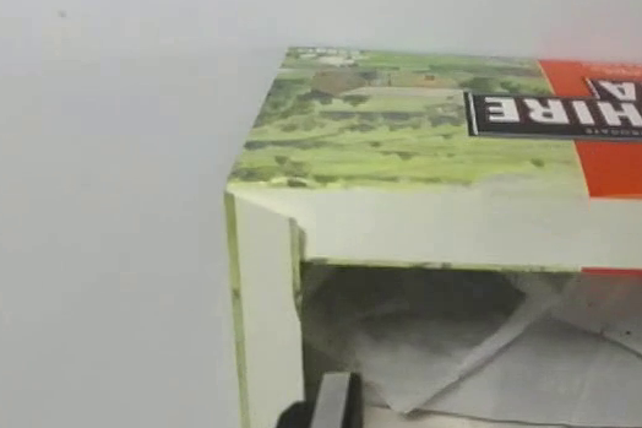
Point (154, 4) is 0.0cm above the tabletop.
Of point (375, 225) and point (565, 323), point (375, 225) is higher.
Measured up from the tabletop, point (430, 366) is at 6.8cm.
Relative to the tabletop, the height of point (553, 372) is 6.2cm.
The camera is 31.6cm above the tabletop.
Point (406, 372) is 6.8cm above the tabletop.
